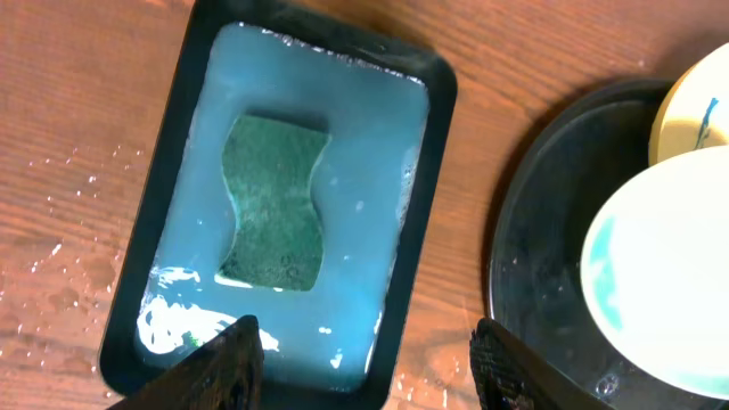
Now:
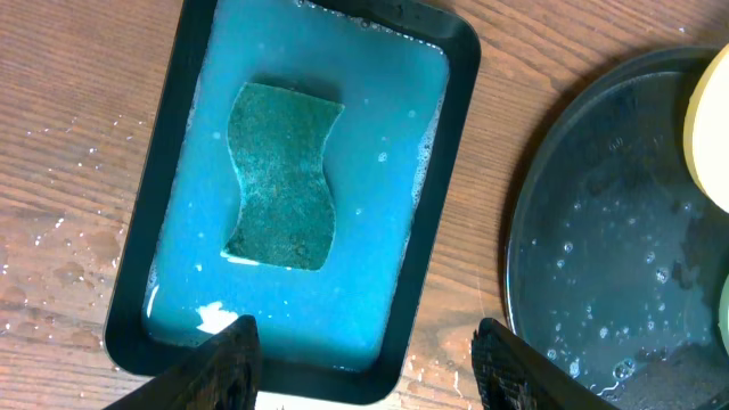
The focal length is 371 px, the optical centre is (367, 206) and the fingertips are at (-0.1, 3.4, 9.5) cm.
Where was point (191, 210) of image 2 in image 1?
[187, 234]
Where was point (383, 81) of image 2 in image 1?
[368, 112]
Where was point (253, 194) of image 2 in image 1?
[247, 219]
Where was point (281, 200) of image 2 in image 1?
[273, 225]
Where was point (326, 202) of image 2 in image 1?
[314, 225]
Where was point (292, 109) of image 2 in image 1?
[282, 140]
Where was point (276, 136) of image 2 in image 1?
[267, 164]
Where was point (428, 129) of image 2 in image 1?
[411, 156]
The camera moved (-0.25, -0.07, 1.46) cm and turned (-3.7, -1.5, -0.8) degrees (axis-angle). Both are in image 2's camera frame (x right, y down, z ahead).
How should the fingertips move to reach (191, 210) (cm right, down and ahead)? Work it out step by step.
In image 1: (187, 234)
Lens distortion: small
Without the rotation = (187, 234) rotated by (3.7, 1.5, 0.8) degrees = (199, 207)
Parallax in x = 199 - 191 = 8 px, too small to triangulate
Depth: about 25.3 cm
Right of the camera = (x - centre x) * depth / focal length = (191 - 367) * 25.3 / 371 = -12.0 cm
Down from the camera = (y - centre y) * depth / focal length = (210 - 206) * 25.3 / 371 = 0.3 cm
From the fingertips = (right, down, depth) - fingertips = (-12.0, 0.3, 25.3) - (-0.1, 3.4, 9.5) = (-11.9, -3.1, 15.8) cm
If I closed now, would that point be between the fingertips? no
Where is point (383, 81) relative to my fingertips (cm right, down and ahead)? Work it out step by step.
In image 1: (368, 112)
Lens distortion: small
Without the rotation = (368, 112) rotated by (3.7, 1.5, 0.8) degrees = (379, 86)
Parallax in y = 86 - 81 = 5 px, too small to triangulate
Depth: about 27.4 cm
Right of the camera = (x - centre x) * depth / focal length = (383 - 367) * 27.4 / 371 = 1.2 cm
Down from the camera = (y - centre y) * depth / focal length = (81 - 206) * 27.4 / 371 = -9.2 cm
From the fingertips = (right, down, depth) - fingertips = (1.2, -9.2, 27.4) - (-0.1, 3.4, 9.5) = (1.3, -12.6, 17.9) cm
If I closed now, would that point be between the fingertips? no
